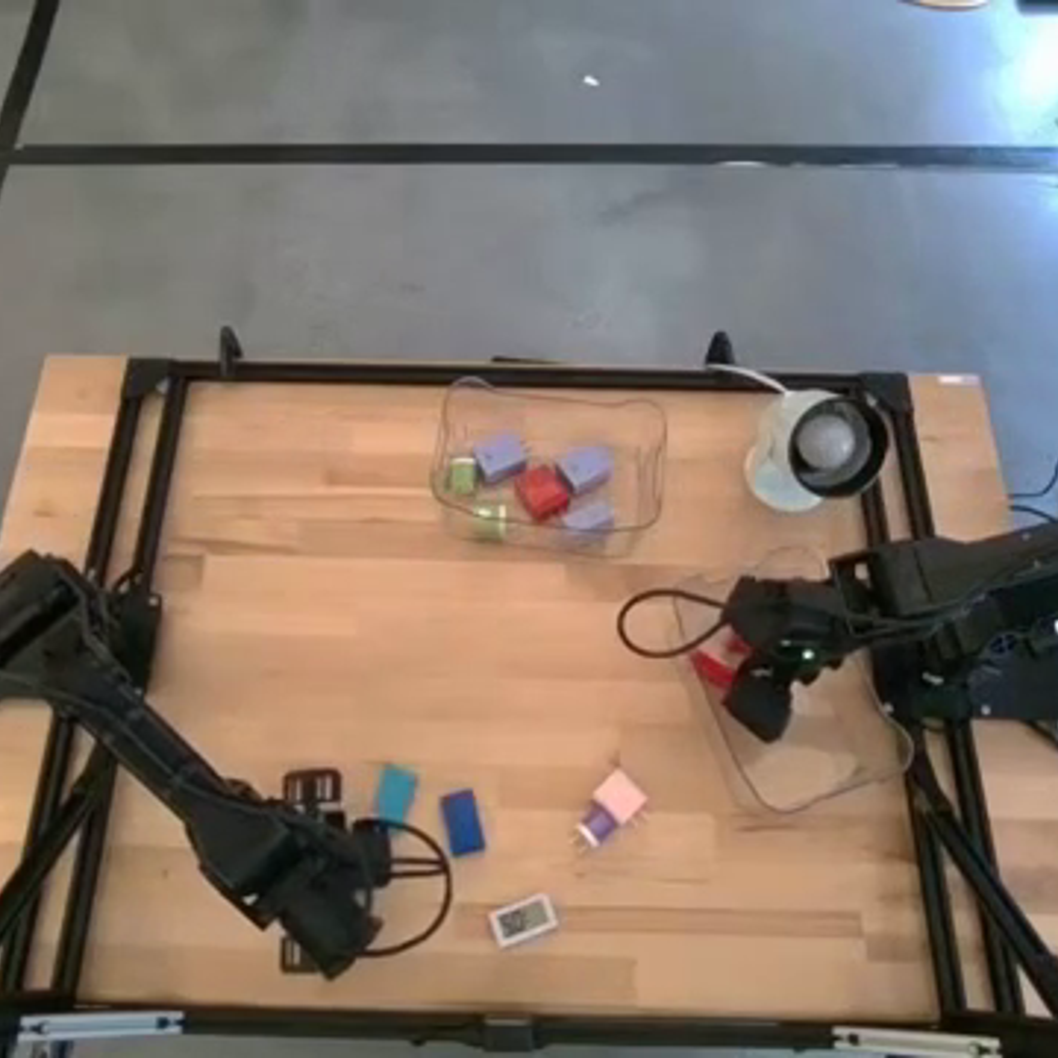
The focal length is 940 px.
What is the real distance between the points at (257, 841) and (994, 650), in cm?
69.5
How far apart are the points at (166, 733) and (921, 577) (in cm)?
60.1
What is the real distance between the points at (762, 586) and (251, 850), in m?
0.471
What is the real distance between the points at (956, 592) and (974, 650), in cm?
17.3
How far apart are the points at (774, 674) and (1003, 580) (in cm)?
22.9
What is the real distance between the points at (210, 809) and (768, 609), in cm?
48.0
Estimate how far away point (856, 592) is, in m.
0.795
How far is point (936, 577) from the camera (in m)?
0.756
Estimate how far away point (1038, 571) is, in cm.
72.7
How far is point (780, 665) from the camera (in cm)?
89.8
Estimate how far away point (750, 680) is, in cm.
87.6
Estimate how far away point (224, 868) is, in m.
0.710
